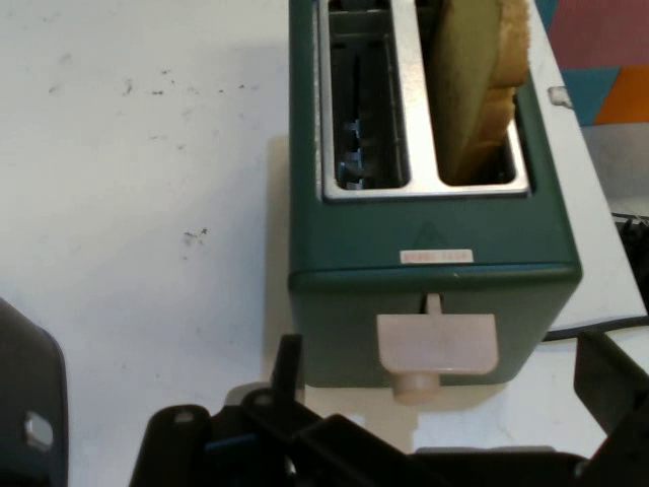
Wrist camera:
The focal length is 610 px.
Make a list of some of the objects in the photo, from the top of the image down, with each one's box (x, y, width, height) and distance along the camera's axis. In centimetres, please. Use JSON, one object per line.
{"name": "bread slice", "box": [427, 0, 102, 185], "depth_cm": 29.0}
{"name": "green toaster", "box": [288, 0, 293, 391], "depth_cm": 25.9}

